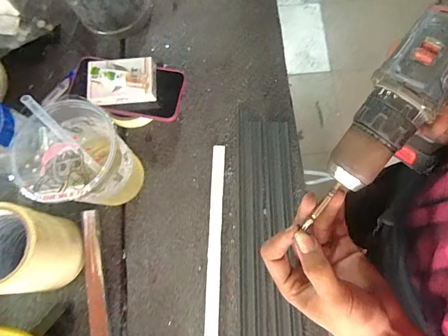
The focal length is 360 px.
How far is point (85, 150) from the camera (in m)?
0.404
